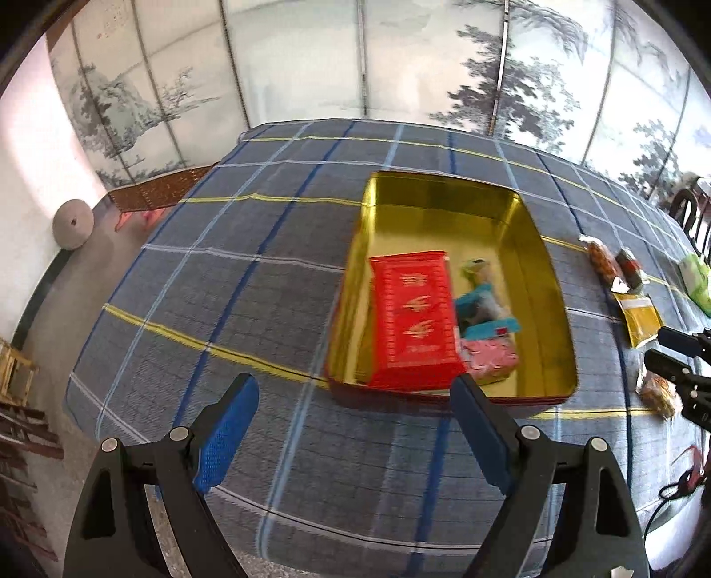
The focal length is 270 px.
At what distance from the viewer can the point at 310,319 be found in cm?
23.3

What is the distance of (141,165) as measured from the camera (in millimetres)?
1113

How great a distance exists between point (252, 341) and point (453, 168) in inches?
14.82

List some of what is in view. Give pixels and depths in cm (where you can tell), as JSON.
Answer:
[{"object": "blue plaid tablecloth", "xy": [249, 284], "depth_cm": 26.0}, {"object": "woven mat", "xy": [156, 191], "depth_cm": 129.0}, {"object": "round grey stone disc", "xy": [73, 223]}, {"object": "folding screen", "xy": [306, 62]}]

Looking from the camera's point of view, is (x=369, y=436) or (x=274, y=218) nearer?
(x=369, y=436)

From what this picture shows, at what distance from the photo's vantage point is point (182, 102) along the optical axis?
0.817 metres

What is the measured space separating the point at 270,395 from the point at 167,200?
1.774m

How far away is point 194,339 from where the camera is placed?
22.6 cm

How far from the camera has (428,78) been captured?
27.70 inches

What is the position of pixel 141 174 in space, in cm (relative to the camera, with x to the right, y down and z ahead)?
(-130.8, -78.8, 116.8)

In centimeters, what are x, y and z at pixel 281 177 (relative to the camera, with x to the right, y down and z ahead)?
(-11.1, -19.0, 37.7)

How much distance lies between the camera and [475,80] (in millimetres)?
648

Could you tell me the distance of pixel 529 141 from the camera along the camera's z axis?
776mm

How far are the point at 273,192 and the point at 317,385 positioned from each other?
0.281 metres

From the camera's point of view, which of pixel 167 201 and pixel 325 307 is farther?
pixel 167 201

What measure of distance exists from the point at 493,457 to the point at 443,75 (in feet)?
3.518

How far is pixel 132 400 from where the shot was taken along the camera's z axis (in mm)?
188
